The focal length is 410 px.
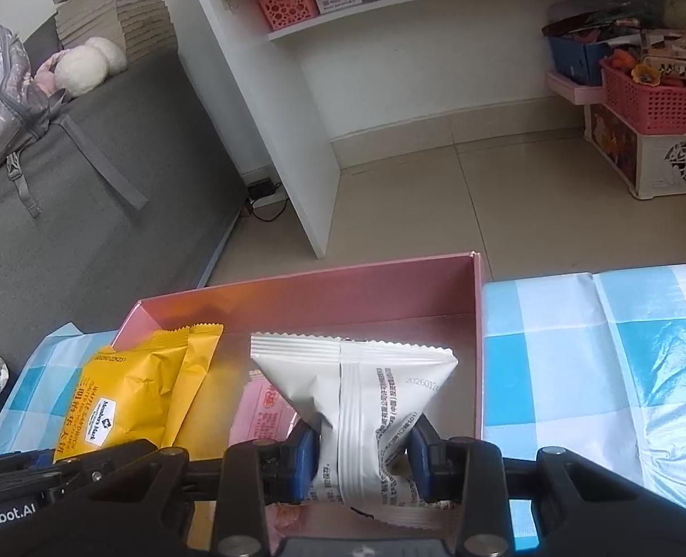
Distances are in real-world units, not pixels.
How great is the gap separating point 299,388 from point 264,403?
0.279ft

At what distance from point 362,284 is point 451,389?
7.8 cm

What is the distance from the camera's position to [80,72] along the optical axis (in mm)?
592

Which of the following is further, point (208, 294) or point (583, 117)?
point (583, 117)

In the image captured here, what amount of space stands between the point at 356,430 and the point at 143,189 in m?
0.763

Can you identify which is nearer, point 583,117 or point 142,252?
point 142,252

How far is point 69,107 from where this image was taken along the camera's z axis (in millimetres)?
560

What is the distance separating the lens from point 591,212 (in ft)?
2.466

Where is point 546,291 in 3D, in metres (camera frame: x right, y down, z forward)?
(0.124, 0.006, 0.236)

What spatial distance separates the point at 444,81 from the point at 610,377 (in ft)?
3.329

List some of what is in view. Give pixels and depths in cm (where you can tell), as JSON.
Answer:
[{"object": "grey sofa", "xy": [83, 185], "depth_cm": 58.6}, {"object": "pink basket", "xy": [669, 95], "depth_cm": 54.3}, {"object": "yellow packets", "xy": [135, 394]}, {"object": "pink box", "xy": [365, 281], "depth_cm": 23.8}, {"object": "white snack packet", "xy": [359, 394], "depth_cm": 12.0}]

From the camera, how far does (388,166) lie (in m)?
1.114

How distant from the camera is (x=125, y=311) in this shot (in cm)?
64.9

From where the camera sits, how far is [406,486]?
4.56 inches

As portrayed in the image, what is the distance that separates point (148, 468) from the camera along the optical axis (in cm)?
8.0

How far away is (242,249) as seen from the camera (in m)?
1.008

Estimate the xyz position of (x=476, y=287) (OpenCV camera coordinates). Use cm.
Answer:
(6.2, 0.4, 18.9)

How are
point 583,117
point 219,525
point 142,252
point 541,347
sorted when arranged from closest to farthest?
1. point 219,525
2. point 541,347
3. point 142,252
4. point 583,117
